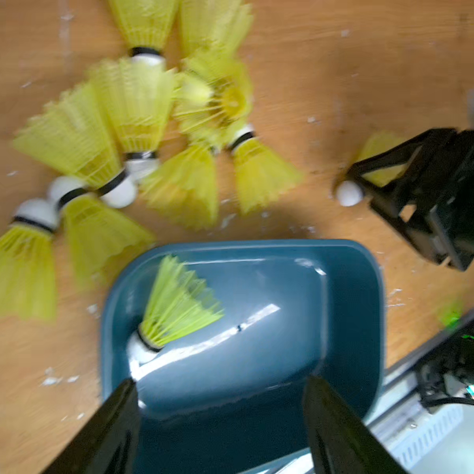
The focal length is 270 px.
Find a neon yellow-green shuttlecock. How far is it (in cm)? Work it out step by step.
Location: (214, 22)
Endpoints: (179, 28), (249, 28)
Apparent span = 249 − 179 = 70 px
True span ≈ 6.1 cm
Depth = focal length × true span / apparent span = 270 × 6.1 / 70 = 23.5 cm
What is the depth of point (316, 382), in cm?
8.3
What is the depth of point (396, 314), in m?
0.357
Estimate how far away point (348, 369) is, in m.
0.285
